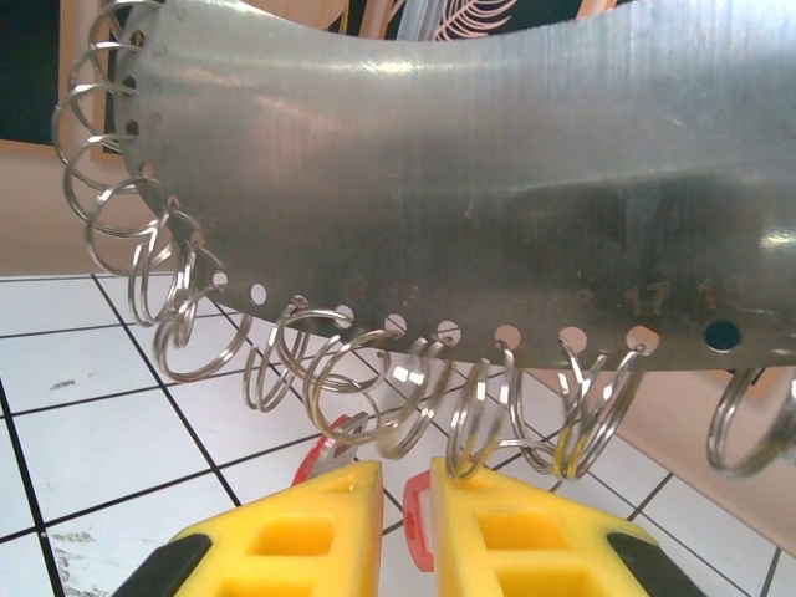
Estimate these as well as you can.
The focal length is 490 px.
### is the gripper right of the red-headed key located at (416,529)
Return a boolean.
false

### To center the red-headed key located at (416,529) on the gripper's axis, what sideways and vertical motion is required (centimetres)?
1.0 cm to the right / 22.0 cm down

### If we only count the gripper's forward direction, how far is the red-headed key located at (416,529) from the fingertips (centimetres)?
16.7 cm

